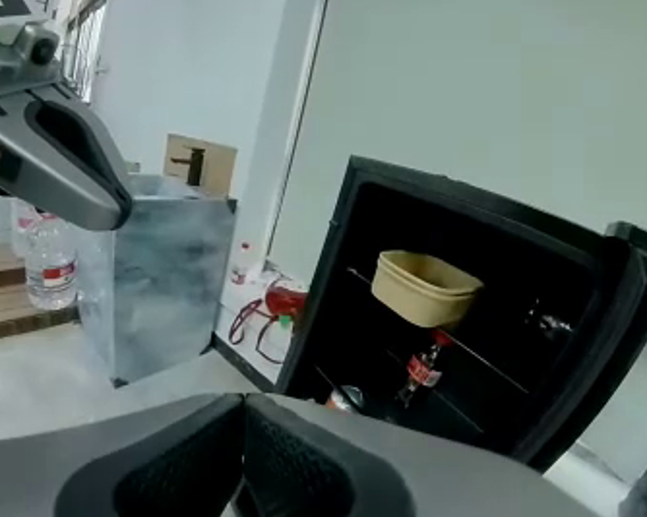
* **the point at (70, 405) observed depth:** 31.9 in
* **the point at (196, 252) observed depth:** 43.1 in
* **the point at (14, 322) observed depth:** 35.0 in
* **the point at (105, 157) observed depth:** 5.8 in
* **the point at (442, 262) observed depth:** 20.1 in
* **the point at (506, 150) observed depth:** 37.4 in
